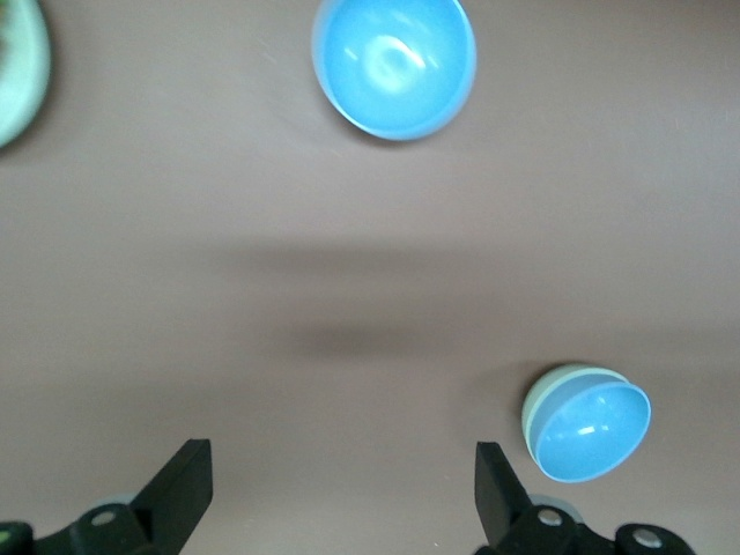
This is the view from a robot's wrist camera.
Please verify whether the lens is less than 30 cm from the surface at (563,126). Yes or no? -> No
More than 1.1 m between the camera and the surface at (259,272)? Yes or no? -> No
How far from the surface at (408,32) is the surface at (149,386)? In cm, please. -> Around 43.7 cm.
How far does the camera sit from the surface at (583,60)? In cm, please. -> Approximately 44.5 cm.
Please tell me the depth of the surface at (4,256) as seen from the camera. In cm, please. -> Approximately 42.2 cm.
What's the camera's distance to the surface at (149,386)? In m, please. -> I'd estimate 0.468 m.
